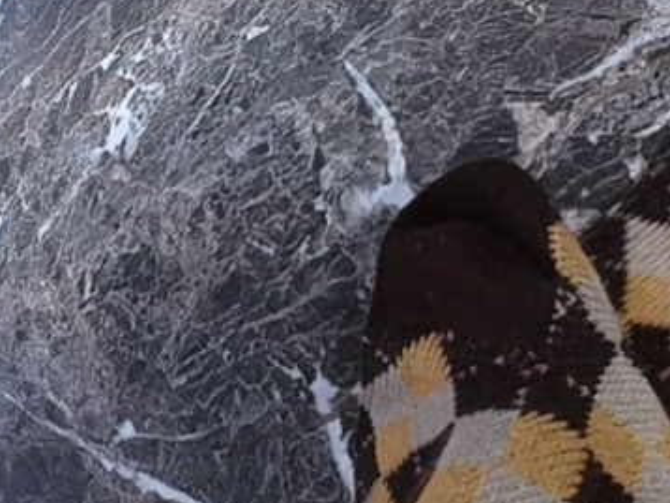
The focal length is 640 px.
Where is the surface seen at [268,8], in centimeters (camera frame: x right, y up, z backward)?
(-2.4, 8.3, -20.8)

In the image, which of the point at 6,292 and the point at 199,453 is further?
the point at 6,292

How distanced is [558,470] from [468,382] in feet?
0.084

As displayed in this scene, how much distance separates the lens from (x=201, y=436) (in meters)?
0.191

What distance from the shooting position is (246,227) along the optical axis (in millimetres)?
196

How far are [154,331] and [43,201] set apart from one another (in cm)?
8.8

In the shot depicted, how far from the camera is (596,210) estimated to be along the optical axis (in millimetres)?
147

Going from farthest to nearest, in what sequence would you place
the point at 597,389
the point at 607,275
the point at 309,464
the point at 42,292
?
the point at 42,292 → the point at 309,464 → the point at 607,275 → the point at 597,389

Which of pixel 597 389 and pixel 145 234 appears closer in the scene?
pixel 597 389

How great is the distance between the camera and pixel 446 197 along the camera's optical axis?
138 mm

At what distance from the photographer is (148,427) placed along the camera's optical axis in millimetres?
202

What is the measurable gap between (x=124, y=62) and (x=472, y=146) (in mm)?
149

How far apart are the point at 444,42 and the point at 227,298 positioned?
0.100 m

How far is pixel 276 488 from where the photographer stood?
6.92 inches

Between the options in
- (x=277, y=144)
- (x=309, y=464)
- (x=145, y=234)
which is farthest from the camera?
(x=145, y=234)

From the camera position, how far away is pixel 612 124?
148 mm

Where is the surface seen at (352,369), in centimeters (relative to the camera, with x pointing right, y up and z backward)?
(0.5, -3.2, -17.1)

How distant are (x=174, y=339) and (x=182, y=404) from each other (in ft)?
0.069

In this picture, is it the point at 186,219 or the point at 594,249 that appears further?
the point at 186,219

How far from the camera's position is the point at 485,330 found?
115mm

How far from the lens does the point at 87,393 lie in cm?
21.9

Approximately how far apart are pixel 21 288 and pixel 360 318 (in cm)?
15.8

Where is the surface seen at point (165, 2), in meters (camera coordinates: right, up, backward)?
(-0.068, 0.097, -0.235)
